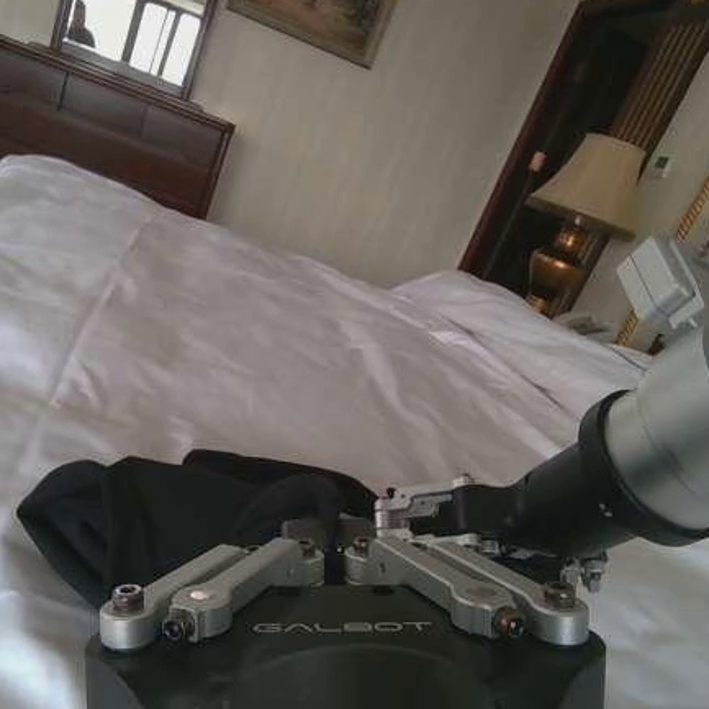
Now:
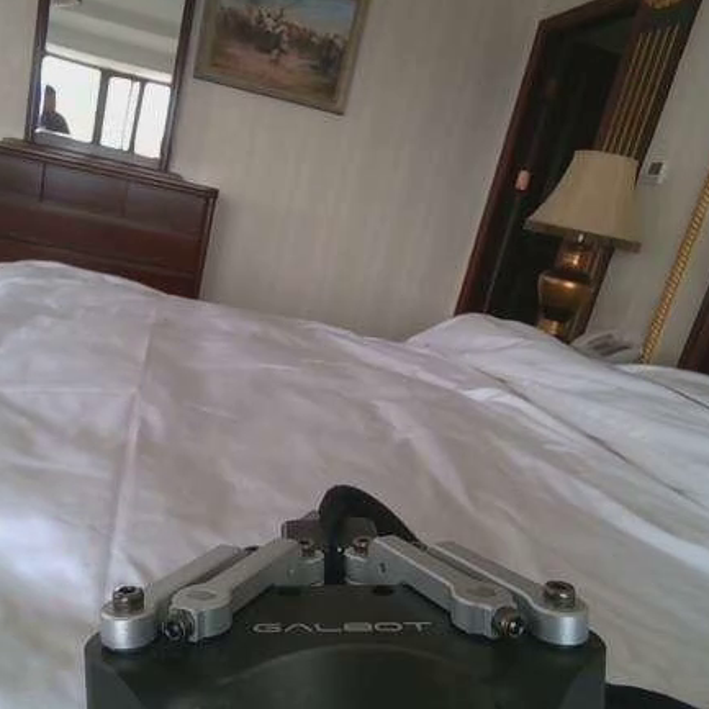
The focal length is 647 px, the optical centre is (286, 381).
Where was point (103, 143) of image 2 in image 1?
[132, 64]
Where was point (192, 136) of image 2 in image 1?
[217, 69]
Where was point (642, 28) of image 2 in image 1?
[675, 21]
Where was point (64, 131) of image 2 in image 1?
[91, 45]
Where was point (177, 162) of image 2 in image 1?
[199, 93]
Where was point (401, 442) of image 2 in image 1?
[352, 349]
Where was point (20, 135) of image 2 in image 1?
[46, 41]
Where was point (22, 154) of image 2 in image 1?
[46, 60]
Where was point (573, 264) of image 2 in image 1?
[567, 245]
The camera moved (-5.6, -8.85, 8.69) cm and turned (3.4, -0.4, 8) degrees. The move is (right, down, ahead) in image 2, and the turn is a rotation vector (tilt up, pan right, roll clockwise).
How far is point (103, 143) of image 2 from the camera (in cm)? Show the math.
In image 1: (132, 64)
Lens distortion: small
Without the rotation = (132, 64) rotated by (-3.4, 0.4, -8) degrees = (102, 134)
Parallax in y = 134 - 143 = -9 px, too small to triangulate
Estimated depth ≈ 318.8 cm
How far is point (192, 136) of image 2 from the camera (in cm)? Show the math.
In image 1: (217, 69)
Lens distortion: small
Without the rotation = (217, 69) rotated by (-3.4, 0.4, -8) degrees = (184, 127)
Parallax in y = 127 - 136 = -9 px, too small to triangulate
Estimated depth ≈ 329.3 cm
